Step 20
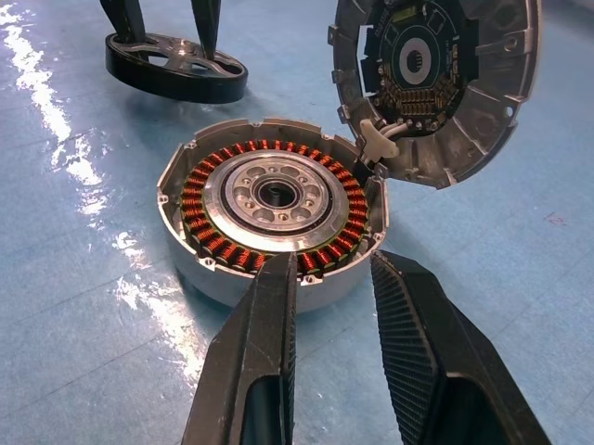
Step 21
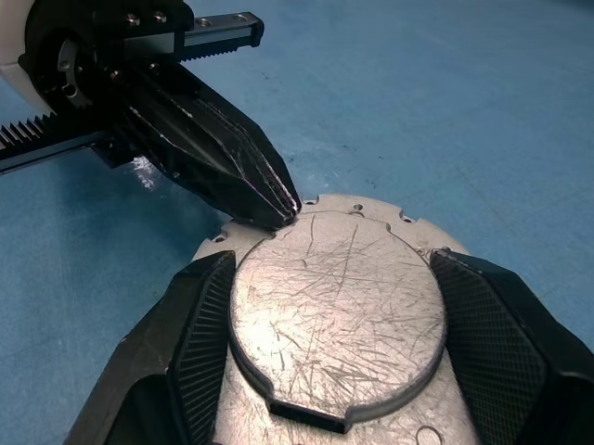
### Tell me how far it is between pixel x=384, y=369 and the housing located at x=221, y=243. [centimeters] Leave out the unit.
6

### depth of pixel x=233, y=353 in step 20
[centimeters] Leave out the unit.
6

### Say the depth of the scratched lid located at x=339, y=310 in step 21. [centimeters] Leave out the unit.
9

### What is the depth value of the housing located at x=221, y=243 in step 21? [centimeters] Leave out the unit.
11

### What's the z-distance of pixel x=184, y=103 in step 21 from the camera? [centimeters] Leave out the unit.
12

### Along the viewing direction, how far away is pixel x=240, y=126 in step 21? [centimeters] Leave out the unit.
12

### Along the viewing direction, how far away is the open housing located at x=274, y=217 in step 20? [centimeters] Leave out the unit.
15

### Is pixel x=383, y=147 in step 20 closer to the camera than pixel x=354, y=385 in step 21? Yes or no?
no

